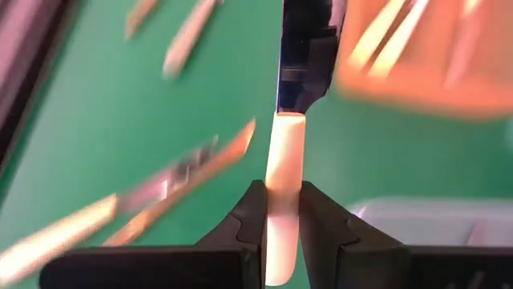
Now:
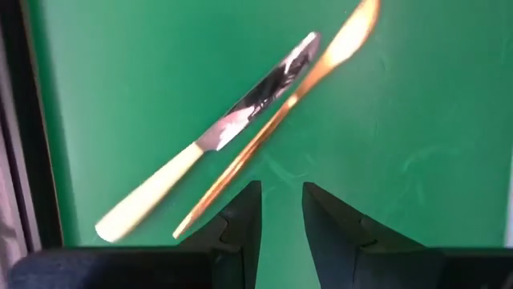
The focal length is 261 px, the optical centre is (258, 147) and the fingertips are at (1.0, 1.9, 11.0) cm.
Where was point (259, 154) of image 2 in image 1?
[159, 222]
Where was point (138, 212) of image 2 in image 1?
[38, 254]
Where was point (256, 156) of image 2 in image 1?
[156, 223]
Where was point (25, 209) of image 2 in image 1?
out of view
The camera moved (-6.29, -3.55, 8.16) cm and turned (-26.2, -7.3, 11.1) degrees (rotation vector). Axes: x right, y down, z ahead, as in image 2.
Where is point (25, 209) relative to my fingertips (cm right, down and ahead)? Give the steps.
Same point in image 1: out of view, so can't triangulate
Depth ≈ 20.1 cm
Right of the camera ≈ -18.3 cm
Down from the camera ≈ 4.9 cm
Offset = (right, down, depth) − fingertips = (-18.3, 4.9, 20.1) − (1.0, 1.9, 11.0) = (-19.3, 3.0, 9.1) cm
Between the fingers? no
